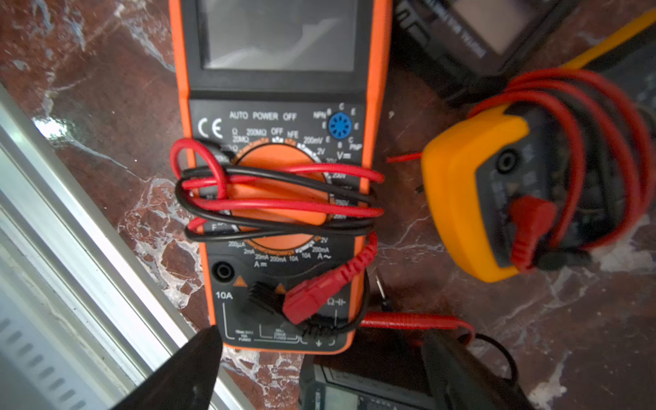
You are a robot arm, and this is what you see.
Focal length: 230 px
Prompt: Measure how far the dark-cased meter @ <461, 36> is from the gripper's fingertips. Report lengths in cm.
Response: 12.7 cm

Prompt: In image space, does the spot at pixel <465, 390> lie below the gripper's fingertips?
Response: yes

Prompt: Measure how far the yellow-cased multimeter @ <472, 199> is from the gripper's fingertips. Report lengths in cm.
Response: 7.8 cm

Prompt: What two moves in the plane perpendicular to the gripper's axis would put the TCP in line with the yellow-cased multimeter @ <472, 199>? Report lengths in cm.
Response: right by 5.7 cm / up by 5.1 cm

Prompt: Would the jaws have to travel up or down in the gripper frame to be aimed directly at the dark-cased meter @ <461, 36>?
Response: up

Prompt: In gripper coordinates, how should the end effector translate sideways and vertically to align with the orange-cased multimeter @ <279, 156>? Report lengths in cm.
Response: left by 1.7 cm / up by 6.4 cm

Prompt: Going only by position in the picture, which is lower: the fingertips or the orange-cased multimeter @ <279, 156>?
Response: the fingertips

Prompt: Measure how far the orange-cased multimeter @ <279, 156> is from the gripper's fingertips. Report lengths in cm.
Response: 7.1 cm

